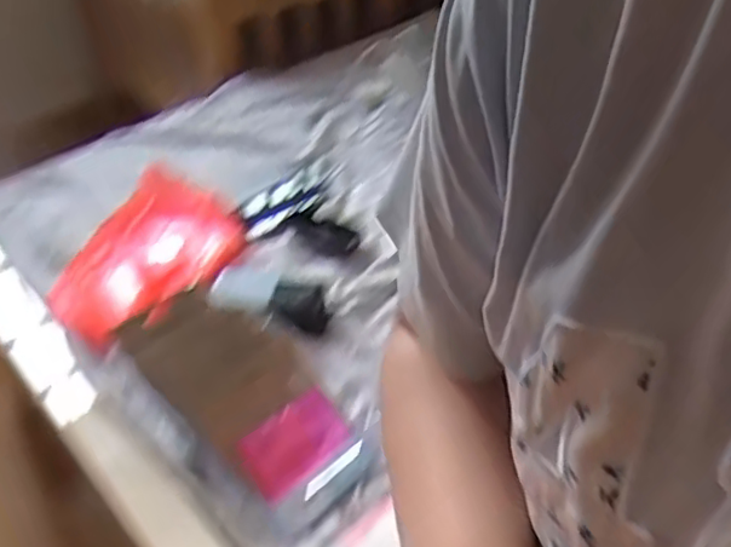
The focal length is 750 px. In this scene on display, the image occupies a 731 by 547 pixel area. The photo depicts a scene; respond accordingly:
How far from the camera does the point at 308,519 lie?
67.4 cm

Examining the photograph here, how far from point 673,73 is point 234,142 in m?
0.973

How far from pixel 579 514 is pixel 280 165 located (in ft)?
2.959

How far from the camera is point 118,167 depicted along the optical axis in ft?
3.962

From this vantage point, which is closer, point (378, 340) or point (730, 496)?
point (730, 496)

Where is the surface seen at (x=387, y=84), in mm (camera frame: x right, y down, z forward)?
(38, -318, 1263)

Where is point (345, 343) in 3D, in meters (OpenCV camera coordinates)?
(-0.022, 0.077, 0.830)

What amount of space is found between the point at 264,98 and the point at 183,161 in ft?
1.153

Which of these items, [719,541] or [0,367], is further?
[0,367]

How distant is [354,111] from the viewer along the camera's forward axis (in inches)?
49.67

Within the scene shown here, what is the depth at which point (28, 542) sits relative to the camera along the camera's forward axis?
0.963 meters

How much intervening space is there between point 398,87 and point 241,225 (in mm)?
414

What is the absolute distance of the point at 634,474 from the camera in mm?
260

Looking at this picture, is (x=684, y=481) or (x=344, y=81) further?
(x=344, y=81)

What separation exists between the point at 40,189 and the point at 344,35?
2.286ft

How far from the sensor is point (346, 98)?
1.298 m

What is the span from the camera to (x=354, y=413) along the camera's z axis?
765 mm

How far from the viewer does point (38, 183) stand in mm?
1146

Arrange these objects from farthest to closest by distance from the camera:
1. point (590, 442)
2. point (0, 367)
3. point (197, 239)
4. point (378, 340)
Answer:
1. point (0, 367)
2. point (197, 239)
3. point (378, 340)
4. point (590, 442)

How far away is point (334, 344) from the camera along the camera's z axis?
826 mm

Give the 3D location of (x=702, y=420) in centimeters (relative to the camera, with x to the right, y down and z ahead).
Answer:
(10.8, 4.7, 24.2)

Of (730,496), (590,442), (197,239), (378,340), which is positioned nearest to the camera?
(730,496)

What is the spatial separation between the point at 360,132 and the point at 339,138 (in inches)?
1.49
